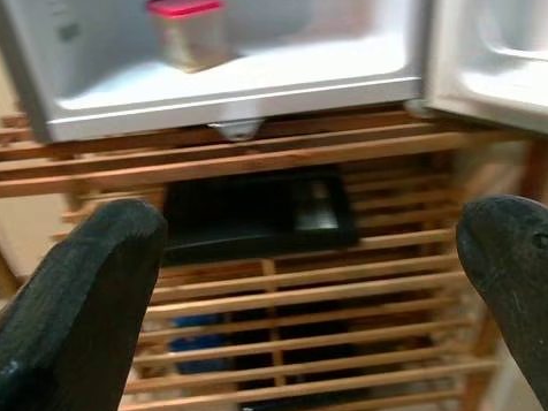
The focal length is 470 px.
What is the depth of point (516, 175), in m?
0.480
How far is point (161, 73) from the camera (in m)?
0.509
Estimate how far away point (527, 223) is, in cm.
8.0
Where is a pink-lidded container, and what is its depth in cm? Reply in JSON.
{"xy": [190, 20], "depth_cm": 48.7}
